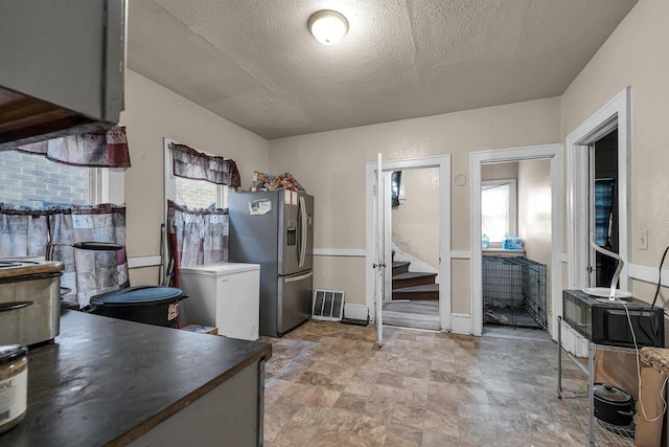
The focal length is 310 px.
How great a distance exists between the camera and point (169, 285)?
293cm

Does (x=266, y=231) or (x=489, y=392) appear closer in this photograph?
(x=489, y=392)

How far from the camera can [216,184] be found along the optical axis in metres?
3.71

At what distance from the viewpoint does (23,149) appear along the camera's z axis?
6.70 feet

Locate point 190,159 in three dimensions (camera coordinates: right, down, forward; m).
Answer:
(-1.50, -0.67, 3.22)

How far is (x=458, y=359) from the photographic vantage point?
2.89m

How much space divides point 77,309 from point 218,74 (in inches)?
85.6

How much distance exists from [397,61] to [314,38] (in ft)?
2.44

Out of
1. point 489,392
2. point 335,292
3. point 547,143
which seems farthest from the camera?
point 335,292

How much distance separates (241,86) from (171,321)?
86.3 inches

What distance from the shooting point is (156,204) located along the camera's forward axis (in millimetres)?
2916

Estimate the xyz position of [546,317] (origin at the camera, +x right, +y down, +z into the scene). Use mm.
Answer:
(2528, 1124, 3691)

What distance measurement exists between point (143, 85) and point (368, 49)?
200cm

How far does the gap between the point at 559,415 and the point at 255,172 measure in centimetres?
390

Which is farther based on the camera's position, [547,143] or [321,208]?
[321,208]

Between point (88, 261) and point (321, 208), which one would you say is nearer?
point (88, 261)

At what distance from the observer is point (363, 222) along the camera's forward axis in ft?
13.4

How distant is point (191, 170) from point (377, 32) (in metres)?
2.23

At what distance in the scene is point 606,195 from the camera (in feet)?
10.1

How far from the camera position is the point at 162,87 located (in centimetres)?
295

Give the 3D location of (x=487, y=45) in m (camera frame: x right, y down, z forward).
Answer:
(1.16, -1.35, 2.34)

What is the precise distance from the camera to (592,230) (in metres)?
2.89

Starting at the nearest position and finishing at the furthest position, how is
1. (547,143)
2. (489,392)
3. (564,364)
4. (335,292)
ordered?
(489,392) → (564,364) → (547,143) → (335,292)
